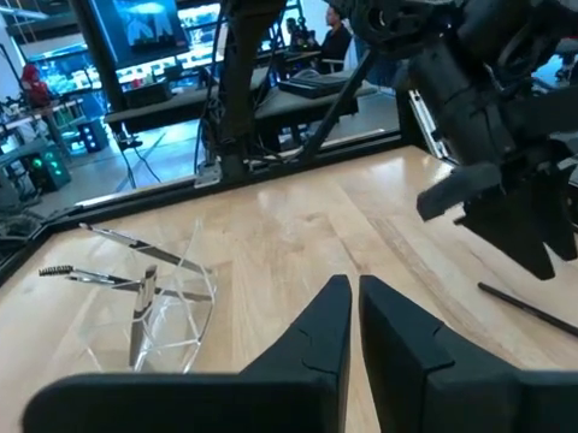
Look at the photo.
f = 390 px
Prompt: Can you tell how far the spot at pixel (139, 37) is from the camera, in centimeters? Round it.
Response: 120 centimeters

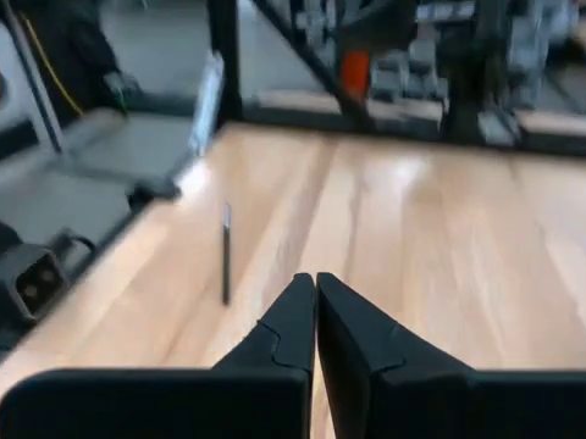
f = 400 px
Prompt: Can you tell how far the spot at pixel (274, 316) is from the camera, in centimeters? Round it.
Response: 8 centimeters

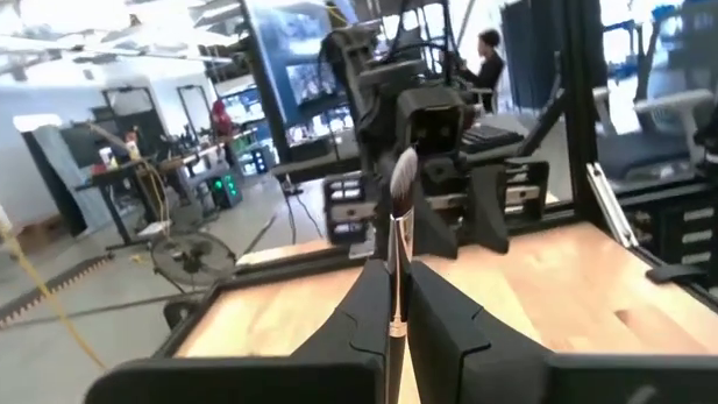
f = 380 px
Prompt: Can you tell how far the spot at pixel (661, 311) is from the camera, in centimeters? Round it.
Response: 45 centimeters

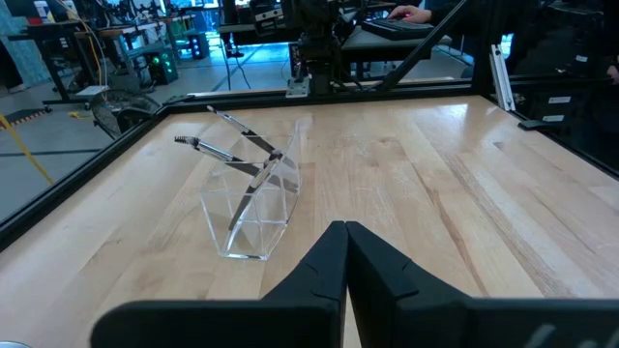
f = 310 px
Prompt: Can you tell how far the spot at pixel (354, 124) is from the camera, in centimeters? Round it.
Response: 62 centimeters

